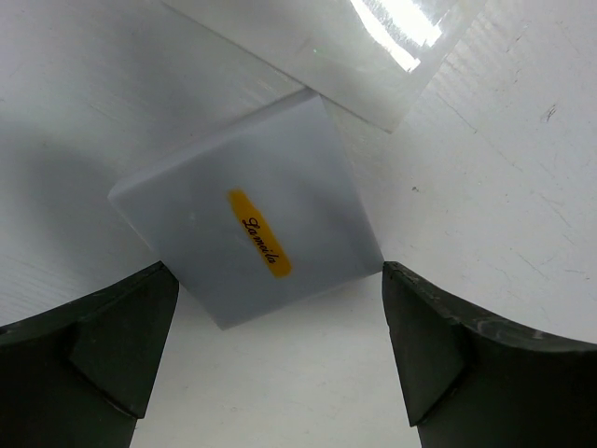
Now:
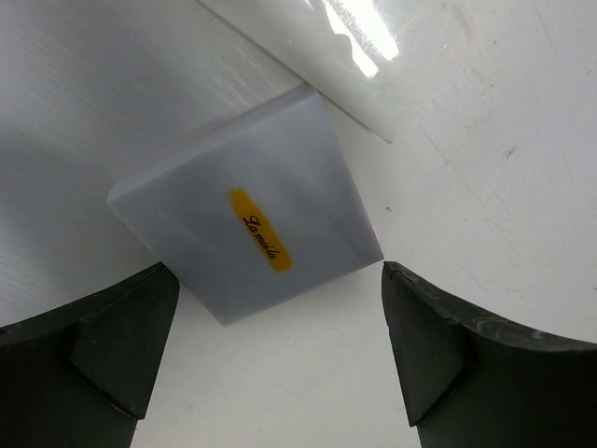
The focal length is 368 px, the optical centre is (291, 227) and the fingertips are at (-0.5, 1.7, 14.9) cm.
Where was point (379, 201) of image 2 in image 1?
[404, 181]
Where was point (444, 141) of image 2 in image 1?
[469, 108]
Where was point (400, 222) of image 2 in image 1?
[430, 203]
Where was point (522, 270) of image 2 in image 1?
[583, 247]
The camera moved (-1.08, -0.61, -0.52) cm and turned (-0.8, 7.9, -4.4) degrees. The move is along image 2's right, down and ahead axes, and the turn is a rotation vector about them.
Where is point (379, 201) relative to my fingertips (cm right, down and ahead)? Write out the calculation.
Same point in image 1: (404, 181)
Lens distortion: small
Without the rotation = (404, 181) rotated by (0.8, -7.9, 4.4) degrees = (354, 184)
Shift in x = 354 - 379 = -25 px
Pixels from centre = 354 - 291 = 63 px
Depth = (focal length * move right - pixels from centre * move ahead) / shift = (368 * (-1.08) - 63 * (-0.52)) / (-25) = (-397.44 - (-32.76)) / (-25) = -364.68 / (-25) = 14.6 cm
Right of the camera = (x - centre x) * depth / focal length = (379 - 291) * 14.6 / 368 = 3.5 cm
Down from the camera = (y - centre y) * depth / focal length = (201 - 227) * 14.6 / 368 = -1.0 cm
Offset = (right, down, depth) - fingertips = (3.5, -1.0, 14.6) - (-0.5, 1.7, 14.9) = (4.0, -2.7, -0.3) cm
Between the fingers? no
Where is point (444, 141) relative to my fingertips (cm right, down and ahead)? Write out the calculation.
Same point in image 1: (469, 108)
Lens distortion: small
Without the rotation = (469, 108) rotated by (0.8, -7.9, 4.4) degrees = (419, 121)
Shift in x = 419 - 444 = -25 px
Pixels from centre = 419 - 291 = 128 px
Depth = (focal length * move right - pixels from centre * move ahead) / shift = (368 * (-1.08) - 128 * (-0.52)) / (-25) = (-397.44 - (-66.56)) / (-25) = -330.88 / (-25) = 13.2 cm
Right of the camera = (x - centre x) * depth / focal length = (444 - 291) * 13.2 / 368 = 5.5 cm
Down from the camera = (y - centre y) * depth / focal length = (141 - 227) * 13.2 / 368 = -3.1 cm
Offset = (right, down, depth) - fingertips = (5.5, -3.1, 13.2) - (-0.5, 1.7, 14.9) = (6.0, -4.8, -1.7) cm
Between the fingers? no
